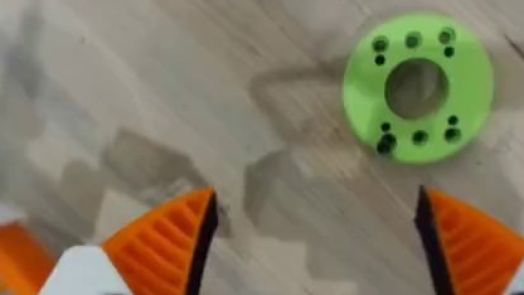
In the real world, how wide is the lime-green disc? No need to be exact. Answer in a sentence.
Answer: I'd say 9 cm.
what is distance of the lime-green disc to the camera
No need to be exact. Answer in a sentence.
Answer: It's 27 cm away.
